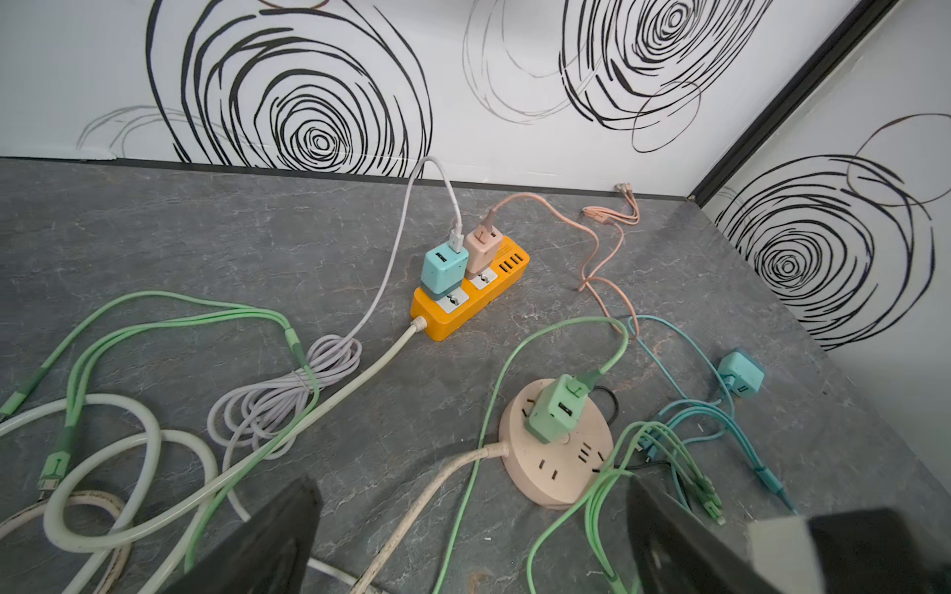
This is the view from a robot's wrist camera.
Hey, can you tell whether the gripper is left or right of the teal adapter at pixel x=440, y=270 in this picture? Answer: right
Express, in the camera's frame, the shift needed to bring the orange power strip at pixel x=468, y=303 to the location of the teal adapter at pixel x=440, y=270: left/right, up/down, forward/back. Give it in cm. Answer: left: 2.6cm, up: 2.9cm and back: 4.3cm
